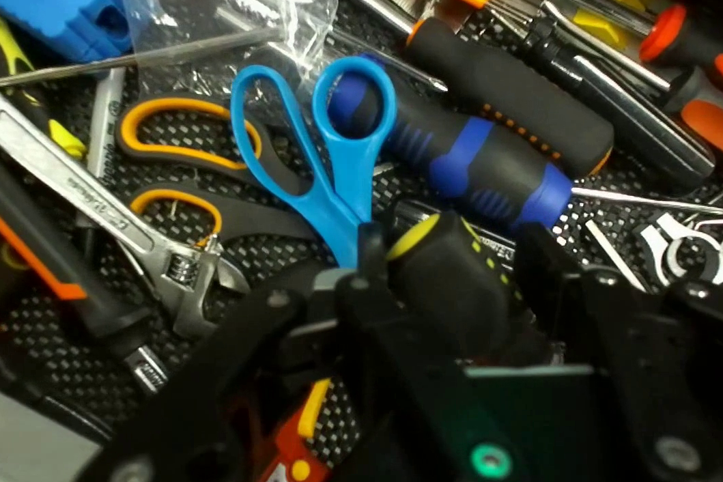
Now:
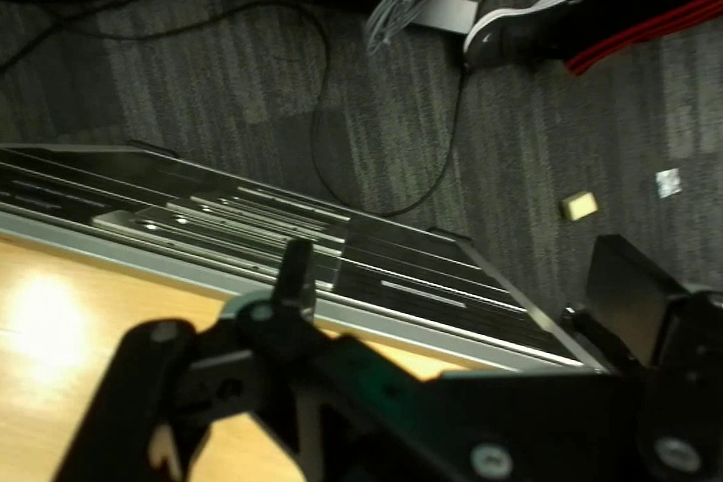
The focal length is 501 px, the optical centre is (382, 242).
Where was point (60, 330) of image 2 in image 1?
out of view
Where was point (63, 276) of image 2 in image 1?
out of view
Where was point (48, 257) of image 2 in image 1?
out of view
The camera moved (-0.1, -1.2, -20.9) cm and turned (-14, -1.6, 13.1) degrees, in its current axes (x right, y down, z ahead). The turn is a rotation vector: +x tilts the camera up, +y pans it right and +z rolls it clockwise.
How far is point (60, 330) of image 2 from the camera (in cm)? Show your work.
Same point in image 1: out of view, so can't triangulate
Estimated depth: about 44.2 cm
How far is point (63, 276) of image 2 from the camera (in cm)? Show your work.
Same point in image 1: out of view, so can't triangulate
Estimated depth: about 43.9 cm
